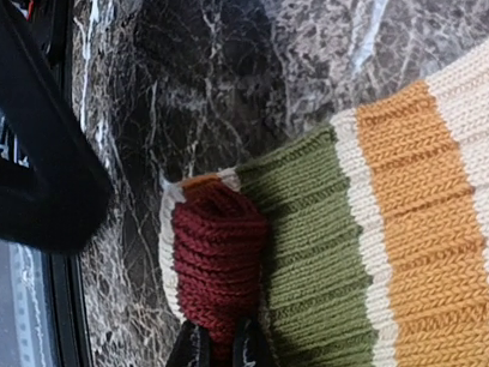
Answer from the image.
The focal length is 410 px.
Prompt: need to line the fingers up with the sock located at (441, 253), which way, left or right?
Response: Right

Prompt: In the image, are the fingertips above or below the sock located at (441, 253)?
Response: Below

